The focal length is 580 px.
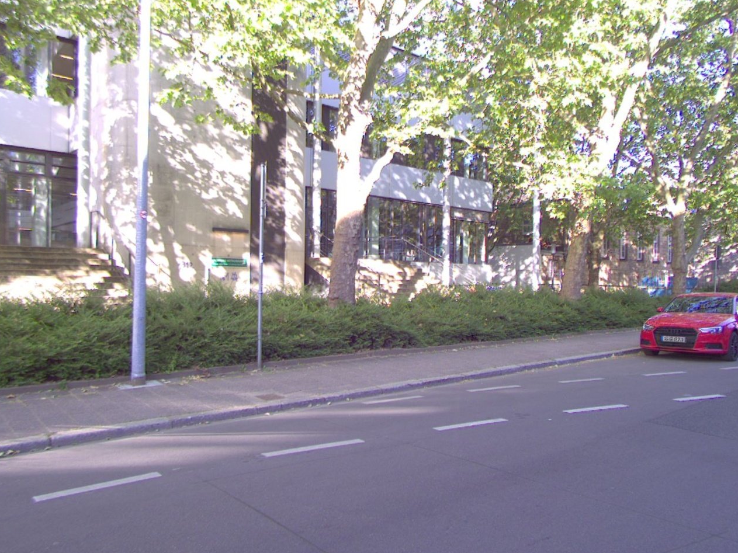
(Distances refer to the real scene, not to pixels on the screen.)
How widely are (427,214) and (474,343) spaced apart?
25.0m

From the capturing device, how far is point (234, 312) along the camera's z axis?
1002cm

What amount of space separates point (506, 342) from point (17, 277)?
11552 millimetres

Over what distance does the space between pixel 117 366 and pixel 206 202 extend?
1010 centimetres

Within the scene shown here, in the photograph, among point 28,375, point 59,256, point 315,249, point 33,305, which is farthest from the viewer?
point 315,249

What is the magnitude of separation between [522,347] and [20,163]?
66.3 ft

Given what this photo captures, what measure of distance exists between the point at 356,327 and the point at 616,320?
10.6 m

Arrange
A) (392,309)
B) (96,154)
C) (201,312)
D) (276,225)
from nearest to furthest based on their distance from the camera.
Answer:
(201,312), (392,309), (96,154), (276,225)

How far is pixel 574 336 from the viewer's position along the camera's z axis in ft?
51.3

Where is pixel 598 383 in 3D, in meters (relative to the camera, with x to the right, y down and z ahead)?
(3.53, 1.59, 9.13)

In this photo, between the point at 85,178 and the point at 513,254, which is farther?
the point at 513,254

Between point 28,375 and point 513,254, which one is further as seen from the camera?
point 513,254

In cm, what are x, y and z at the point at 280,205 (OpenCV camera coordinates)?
(-298, -227, 1921)

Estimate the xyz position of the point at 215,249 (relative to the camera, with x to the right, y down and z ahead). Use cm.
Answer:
(-470, -81, 1758)

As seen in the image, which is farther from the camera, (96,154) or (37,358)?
(96,154)

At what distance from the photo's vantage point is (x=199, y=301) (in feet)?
32.8

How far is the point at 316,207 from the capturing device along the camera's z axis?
70.1ft

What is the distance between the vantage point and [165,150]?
16.5 m

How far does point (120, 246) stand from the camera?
16.2 m

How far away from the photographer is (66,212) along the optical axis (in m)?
21.0

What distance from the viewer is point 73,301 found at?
9053 millimetres

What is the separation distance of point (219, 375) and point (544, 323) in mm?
9617

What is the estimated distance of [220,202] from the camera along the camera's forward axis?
17.7 m
